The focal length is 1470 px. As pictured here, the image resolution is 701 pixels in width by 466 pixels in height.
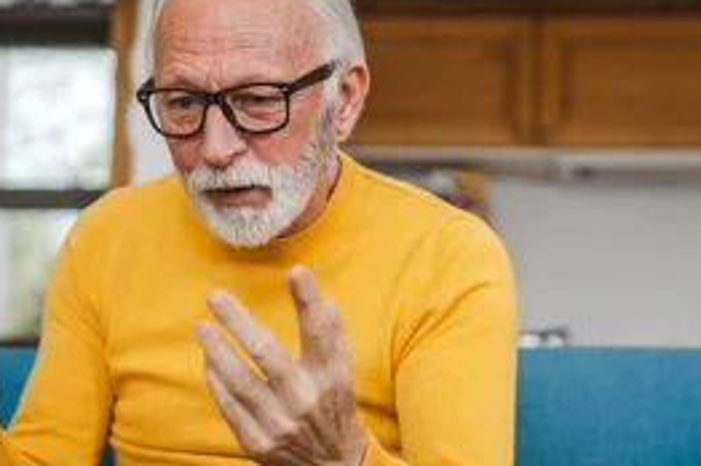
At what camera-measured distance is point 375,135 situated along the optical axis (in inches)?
212

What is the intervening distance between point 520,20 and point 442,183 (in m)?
0.69

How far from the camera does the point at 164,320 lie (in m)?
1.53

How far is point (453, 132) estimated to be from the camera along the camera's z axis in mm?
5387

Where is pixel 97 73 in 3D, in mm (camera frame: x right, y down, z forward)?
(-799, -504, 4658)

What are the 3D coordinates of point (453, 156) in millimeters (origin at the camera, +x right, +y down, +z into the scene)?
(371, -275, 5456)

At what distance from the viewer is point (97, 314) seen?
1.60 metres

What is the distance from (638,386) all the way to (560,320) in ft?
12.5

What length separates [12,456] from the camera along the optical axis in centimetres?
141

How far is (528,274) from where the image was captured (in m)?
5.55

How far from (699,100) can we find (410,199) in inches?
156

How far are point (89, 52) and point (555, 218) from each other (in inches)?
75.9

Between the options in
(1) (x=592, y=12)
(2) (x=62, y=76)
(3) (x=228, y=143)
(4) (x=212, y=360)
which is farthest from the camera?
(1) (x=592, y=12)

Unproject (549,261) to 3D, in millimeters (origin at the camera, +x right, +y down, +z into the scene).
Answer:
(737, 108, 5576)

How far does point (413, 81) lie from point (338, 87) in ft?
12.7

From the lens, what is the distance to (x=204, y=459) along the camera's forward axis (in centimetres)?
146

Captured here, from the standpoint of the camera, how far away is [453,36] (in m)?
5.47

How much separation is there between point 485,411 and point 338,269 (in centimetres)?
25

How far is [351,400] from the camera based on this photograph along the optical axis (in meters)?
1.07

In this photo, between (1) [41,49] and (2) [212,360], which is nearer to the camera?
(2) [212,360]

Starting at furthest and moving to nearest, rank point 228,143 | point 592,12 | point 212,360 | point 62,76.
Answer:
point 592,12
point 62,76
point 228,143
point 212,360

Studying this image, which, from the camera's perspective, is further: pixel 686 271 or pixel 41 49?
pixel 686 271
